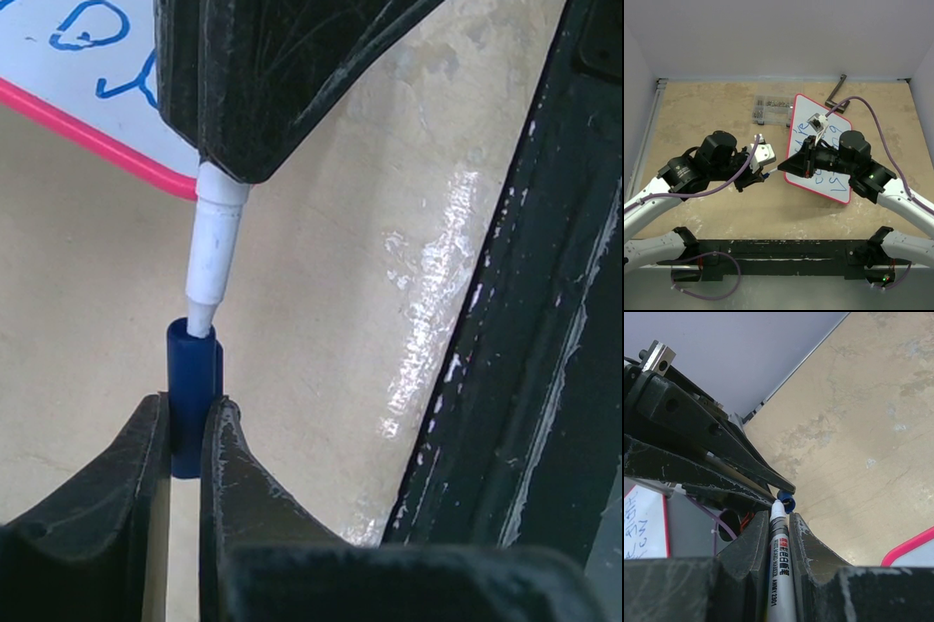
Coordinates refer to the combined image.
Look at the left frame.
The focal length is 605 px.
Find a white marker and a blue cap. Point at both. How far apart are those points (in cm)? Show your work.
White marker: at (214, 252), depth ≈ 11.4 cm
Blue cap: at (191, 378), depth ≈ 13.4 cm
Offset across the image ≈ 2.6 cm
Depth offset = 13.4 − 11.4 = 2.0 cm
Distance = √(offset across the image² + depth offset²) = √(2.6² + 2.0²) = 3.3 cm
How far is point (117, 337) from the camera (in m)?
0.365
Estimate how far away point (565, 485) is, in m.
0.348
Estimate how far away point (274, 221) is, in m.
0.372
